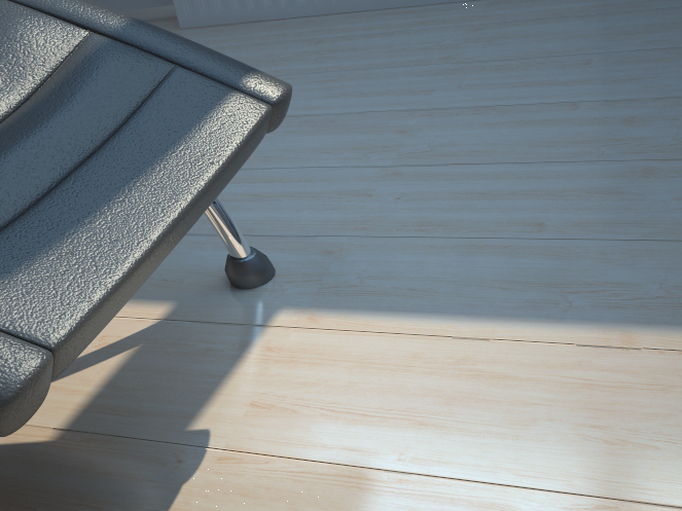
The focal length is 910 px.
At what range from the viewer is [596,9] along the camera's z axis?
2.20 metres

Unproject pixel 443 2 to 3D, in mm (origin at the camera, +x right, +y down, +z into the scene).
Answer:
(271, -672, 2466)

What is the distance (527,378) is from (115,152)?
55 cm

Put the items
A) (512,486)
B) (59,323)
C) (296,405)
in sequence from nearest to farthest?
(59,323) < (512,486) < (296,405)

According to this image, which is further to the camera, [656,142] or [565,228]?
[656,142]

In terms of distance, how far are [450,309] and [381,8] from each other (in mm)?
1472

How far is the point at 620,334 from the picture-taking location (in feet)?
3.80

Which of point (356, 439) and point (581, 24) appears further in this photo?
point (581, 24)

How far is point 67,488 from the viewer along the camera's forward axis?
108cm

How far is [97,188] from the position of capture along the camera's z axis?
0.91m

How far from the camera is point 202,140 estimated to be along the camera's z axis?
3.29ft

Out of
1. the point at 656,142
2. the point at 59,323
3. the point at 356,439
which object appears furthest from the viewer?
the point at 656,142

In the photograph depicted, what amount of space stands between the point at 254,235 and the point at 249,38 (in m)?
1.15

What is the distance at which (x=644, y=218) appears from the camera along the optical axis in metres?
1.38

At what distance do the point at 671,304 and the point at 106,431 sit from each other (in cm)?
74

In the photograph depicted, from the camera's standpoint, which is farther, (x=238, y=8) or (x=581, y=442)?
(x=238, y=8)

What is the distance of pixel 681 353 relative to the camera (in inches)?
43.7

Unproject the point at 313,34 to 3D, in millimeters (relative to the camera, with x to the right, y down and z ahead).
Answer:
(-76, -592, 2456)

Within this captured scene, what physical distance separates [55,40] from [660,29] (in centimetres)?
140

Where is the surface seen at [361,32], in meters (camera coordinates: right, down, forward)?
(0.05, -0.58, 2.39)

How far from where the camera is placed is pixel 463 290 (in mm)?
1298

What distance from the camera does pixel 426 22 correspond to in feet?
7.75

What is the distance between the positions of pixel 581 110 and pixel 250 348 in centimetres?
84
